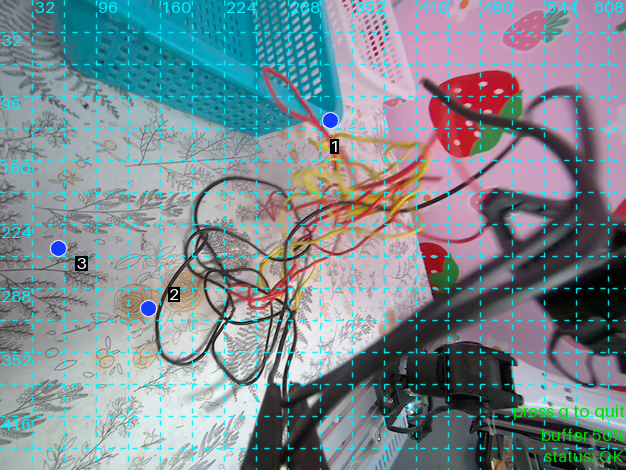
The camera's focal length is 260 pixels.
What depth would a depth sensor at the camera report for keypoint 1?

27.1cm

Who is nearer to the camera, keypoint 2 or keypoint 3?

Keypoint 3

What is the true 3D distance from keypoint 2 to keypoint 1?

23.3cm

